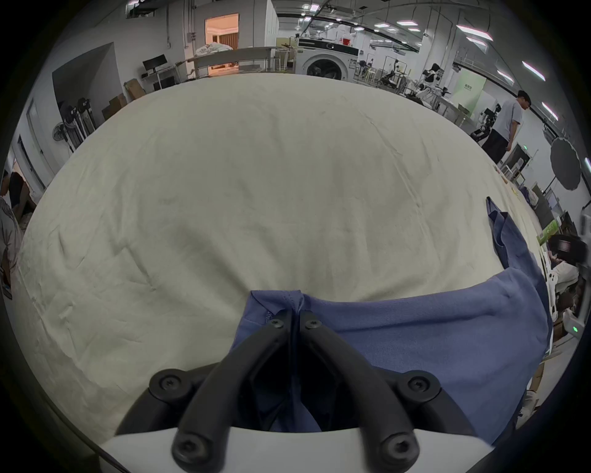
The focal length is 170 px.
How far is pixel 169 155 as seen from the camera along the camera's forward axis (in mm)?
159

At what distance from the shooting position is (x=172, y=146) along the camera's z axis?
0.555 ft
